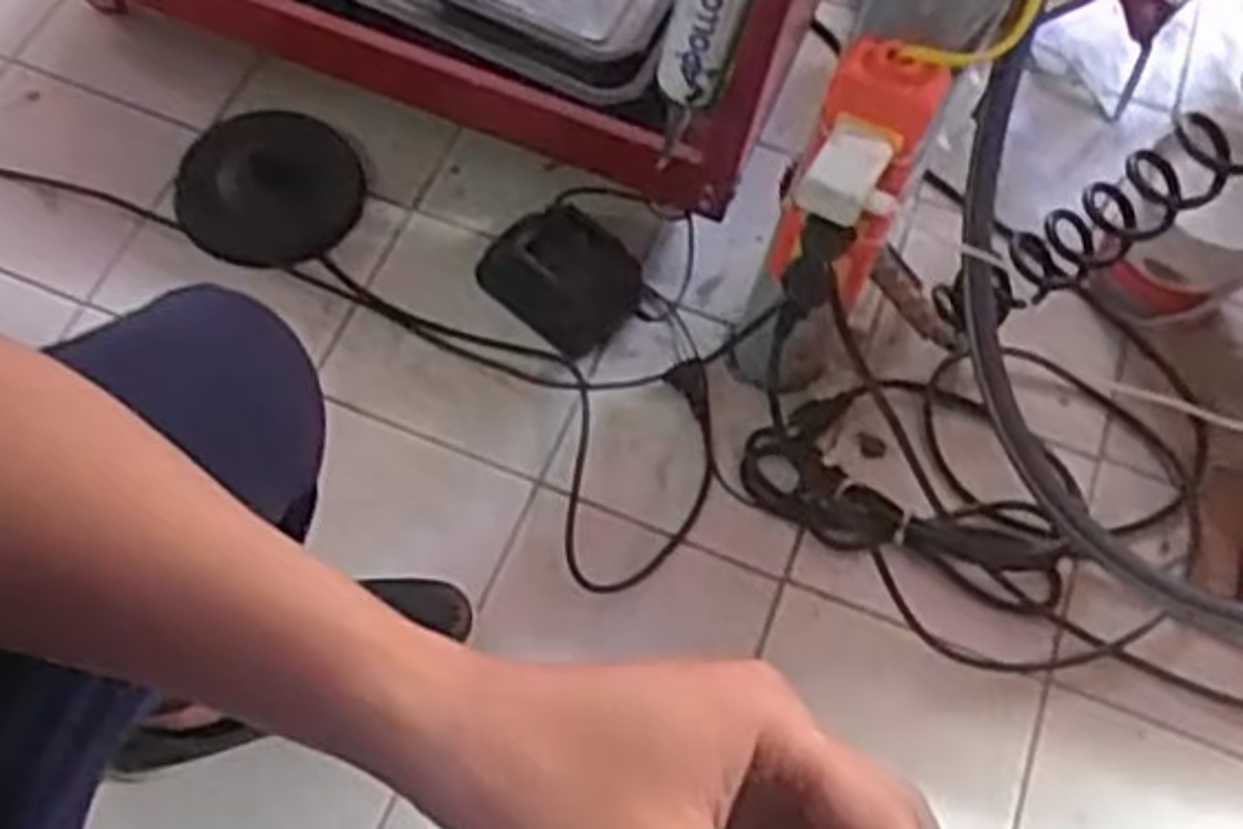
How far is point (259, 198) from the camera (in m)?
1.085
